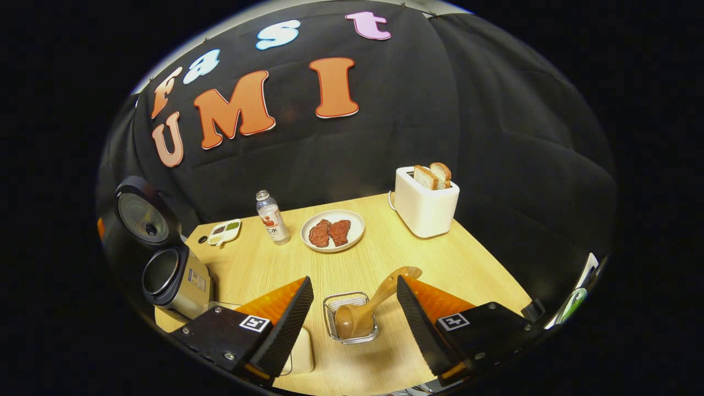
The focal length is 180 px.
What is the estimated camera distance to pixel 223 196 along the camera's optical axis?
2.138 ft

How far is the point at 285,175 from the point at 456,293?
2.296 feet

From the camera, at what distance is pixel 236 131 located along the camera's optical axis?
528 mm

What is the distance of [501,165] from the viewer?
47.8 cm

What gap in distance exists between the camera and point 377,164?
69.6cm

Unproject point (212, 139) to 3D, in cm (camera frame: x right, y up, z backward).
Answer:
(-57.5, 28.9, -51.3)

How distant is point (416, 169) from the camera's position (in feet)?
1.540

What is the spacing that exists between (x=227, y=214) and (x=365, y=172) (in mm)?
687

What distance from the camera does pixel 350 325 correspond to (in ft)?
0.589

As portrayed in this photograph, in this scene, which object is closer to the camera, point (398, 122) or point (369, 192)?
point (398, 122)

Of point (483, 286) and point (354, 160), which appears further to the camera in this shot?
point (354, 160)

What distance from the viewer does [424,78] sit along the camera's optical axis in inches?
20.46

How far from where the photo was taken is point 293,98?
0.511 metres

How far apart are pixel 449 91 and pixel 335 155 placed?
622 mm

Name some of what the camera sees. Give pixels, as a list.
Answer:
- chopstick holder (329,318)

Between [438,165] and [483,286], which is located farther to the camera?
[438,165]

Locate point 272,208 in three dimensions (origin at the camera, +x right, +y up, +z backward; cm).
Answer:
(-22.5, -2.2, -46.3)

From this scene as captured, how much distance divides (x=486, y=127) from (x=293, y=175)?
81.3 cm
